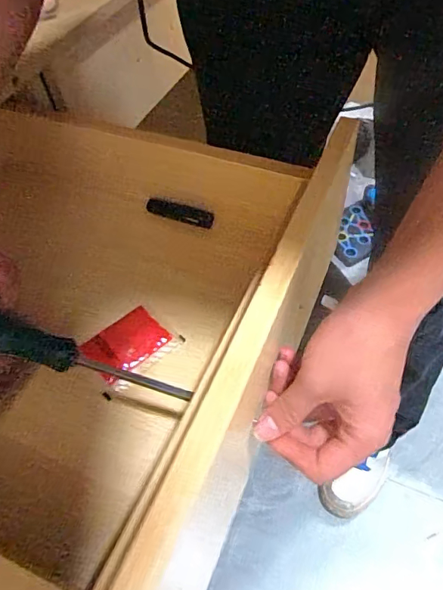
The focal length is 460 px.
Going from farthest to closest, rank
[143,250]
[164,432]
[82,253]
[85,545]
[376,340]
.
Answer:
1. [143,250]
2. [82,253]
3. [164,432]
4. [85,545]
5. [376,340]

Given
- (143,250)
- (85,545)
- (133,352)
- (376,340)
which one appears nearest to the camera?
(376,340)

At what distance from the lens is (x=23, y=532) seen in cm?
31.8

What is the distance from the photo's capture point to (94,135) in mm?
438

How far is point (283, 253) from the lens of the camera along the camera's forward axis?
0.931 feet

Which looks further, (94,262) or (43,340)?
(94,262)

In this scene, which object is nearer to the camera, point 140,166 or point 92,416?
point 92,416

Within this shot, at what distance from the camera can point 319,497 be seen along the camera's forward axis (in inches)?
33.74

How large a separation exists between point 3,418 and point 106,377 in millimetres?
81

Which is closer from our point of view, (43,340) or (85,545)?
(85,545)

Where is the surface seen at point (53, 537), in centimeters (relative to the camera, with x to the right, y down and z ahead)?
(-11.0, 15.8, 31.5)

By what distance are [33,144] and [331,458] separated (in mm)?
336

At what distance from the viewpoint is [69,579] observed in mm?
298

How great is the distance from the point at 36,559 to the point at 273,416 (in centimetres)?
17.6

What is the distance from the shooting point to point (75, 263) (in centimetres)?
43.3

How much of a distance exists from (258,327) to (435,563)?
30.88 inches

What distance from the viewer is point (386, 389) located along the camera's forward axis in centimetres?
26.0

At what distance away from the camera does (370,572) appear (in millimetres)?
811

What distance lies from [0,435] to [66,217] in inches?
7.44

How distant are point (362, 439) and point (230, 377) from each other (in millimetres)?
89

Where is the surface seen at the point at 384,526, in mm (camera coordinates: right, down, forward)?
(297, 420, 846)

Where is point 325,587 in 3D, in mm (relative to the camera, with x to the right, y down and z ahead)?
(178, 496, 802)

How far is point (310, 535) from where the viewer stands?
2.730 feet
